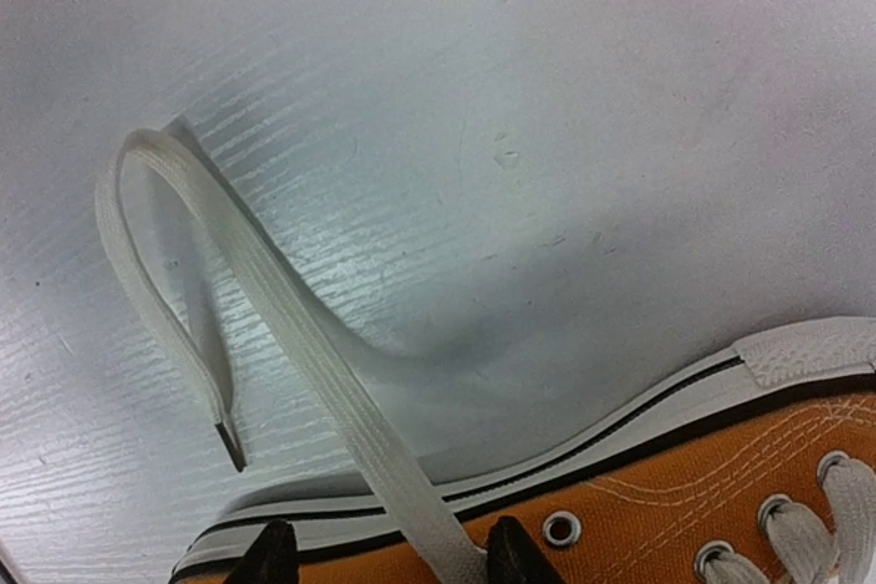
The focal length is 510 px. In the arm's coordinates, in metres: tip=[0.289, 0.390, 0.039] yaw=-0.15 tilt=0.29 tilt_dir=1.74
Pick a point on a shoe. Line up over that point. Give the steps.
Shoe: at (710, 509)
Spot straight below the gripper: (409, 498)
Offset right in the image ≈ 0.064 m
Offset up in the image ≈ 0.006 m (measured parallel to the ground, though from here the point appears below the landing spot)
Image right, in the arm's axes = (cos(yaw), sin(yaw)) = (cos(-0.15), sin(-0.15)) = (0.989, -0.149)
Image up, in the arm's axes = (-sin(yaw), cos(yaw)) = (0.149, 0.989)
Move = offset right × image right + offset up × image up = 0.064 × (0.989, -0.149) + 0.006 × (0.149, 0.989) = (0.064, -0.004) m
New position = tip + move = (0.289, 0.390) + (0.064, -0.004) = (0.353, 0.386) m
Distance to move = √(0.064² + (-0.004)²) = 0.064 m
Lined up before the move (within 0.02 m)? 0.064 ≥ 0.02, so no
